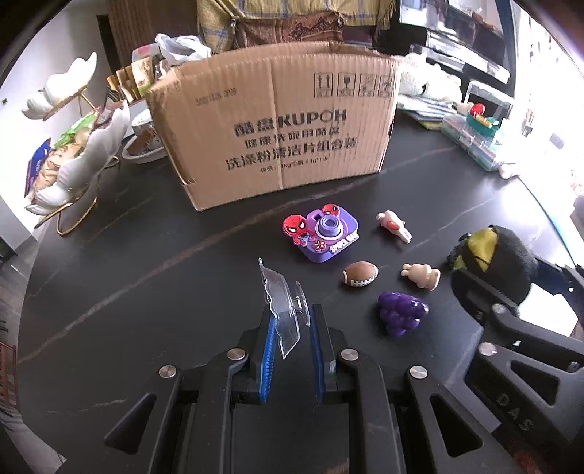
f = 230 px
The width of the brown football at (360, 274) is 2 cm.
